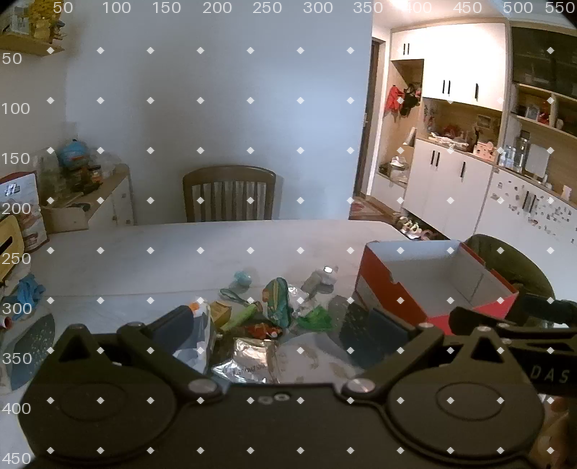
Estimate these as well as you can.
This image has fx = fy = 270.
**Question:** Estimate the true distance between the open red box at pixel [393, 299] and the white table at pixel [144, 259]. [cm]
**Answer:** roughly 53.0 centimeters

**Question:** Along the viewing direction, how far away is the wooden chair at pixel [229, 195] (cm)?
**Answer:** roughly 131.8 centimeters

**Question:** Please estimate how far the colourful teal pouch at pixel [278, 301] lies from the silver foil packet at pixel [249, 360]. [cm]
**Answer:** roughly 11.8 centimeters

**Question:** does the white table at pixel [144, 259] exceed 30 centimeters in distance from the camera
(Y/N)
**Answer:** Y

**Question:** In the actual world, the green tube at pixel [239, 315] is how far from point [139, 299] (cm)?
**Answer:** roughly 20.4 centimeters

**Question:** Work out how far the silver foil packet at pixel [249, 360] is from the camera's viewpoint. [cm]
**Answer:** roughly 33.1 centimeters

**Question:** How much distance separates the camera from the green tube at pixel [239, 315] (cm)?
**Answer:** roughly 43.3 centimeters

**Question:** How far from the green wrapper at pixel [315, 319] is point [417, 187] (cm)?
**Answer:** roughly 254.6 centimeters

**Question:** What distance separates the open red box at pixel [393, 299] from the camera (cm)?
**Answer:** roughly 40.1 centimeters

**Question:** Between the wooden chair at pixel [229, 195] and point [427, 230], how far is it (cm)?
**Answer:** roughly 206.6 centimeters

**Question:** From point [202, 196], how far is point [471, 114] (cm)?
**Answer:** roughly 256.7 centimeters

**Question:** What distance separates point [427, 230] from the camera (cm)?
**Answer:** roughly 245.7 centimeters

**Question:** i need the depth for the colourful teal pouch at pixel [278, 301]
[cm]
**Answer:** roughly 42.4 centimeters

